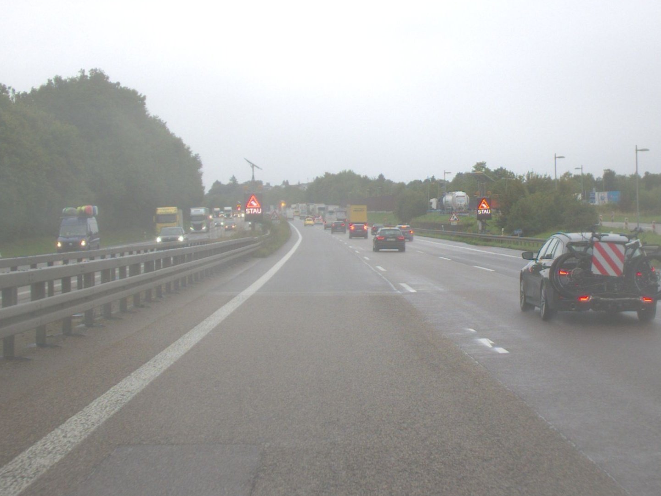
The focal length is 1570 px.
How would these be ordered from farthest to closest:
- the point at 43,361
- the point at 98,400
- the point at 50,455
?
the point at 43,361, the point at 98,400, the point at 50,455

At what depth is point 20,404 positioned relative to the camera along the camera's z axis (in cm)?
1367

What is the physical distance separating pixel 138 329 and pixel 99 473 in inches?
537

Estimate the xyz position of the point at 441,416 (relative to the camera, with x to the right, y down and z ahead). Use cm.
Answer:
(91, 137, 1293)

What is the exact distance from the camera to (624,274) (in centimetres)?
2312

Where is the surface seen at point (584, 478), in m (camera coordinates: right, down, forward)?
(1.56, 1.40, 9.63)

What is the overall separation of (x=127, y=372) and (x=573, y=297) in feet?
29.1

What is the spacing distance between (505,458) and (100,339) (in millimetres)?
12056

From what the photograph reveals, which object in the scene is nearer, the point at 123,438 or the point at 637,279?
the point at 123,438

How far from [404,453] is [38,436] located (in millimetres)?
2835

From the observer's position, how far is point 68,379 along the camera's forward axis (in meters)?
16.0

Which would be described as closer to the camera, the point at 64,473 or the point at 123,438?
the point at 64,473

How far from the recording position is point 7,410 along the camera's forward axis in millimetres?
13208

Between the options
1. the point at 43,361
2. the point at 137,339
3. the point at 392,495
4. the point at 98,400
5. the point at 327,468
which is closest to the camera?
the point at 392,495

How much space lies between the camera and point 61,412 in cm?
1313

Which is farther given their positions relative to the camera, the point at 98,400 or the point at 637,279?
the point at 637,279

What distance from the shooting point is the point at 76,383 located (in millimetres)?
15496

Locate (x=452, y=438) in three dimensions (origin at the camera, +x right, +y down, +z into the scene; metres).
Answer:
(0.88, 1.37, 11.38)

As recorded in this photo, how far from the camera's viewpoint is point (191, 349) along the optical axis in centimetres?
1972

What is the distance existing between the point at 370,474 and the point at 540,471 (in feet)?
3.56

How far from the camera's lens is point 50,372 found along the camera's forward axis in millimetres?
16720

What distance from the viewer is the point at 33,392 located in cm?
1470

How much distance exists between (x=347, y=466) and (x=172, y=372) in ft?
22.1
